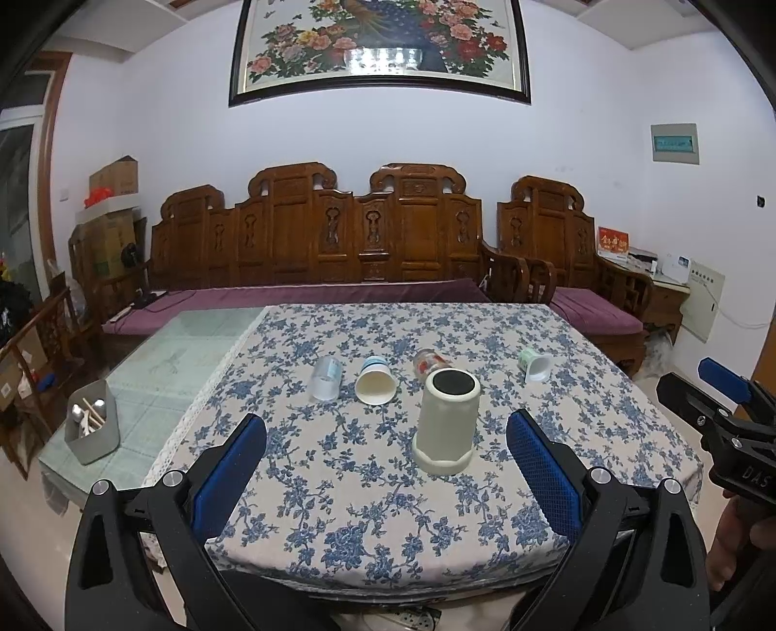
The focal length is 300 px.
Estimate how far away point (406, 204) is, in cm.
150.4
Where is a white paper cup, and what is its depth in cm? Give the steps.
Location: (376, 384)
Endpoints: (359, 374), (396, 389)
Size in the image = √((396 − 359)² + (389 − 374)²) = 40 px
True size ≈ 7.1 cm
Distance = focal length × true size ÷ size in the image = 300 × 7.1 ÷ 40 = 53.2 cm
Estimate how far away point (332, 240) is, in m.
1.541
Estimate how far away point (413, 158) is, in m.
1.443
